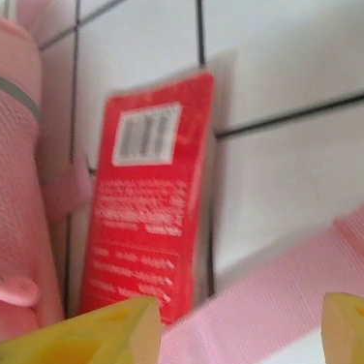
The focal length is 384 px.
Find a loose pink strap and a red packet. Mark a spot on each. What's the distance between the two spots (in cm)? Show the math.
Loose pink strap: pixel (310, 276), depth ≈ 13.1 cm
Red packet: pixel (150, 200), depth ≈ 16.7 cm
Offset in the image plane ≈ 6.7 cm
Depth offset = 16.7 − 13.1 = 3.6 cm
Straight-line distance = √(offset in the image plane² + depth offset²) = √(6.7² + 3.6²) = 7.6 cm
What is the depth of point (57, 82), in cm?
24.7
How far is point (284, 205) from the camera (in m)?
0.141
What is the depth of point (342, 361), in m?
0.077
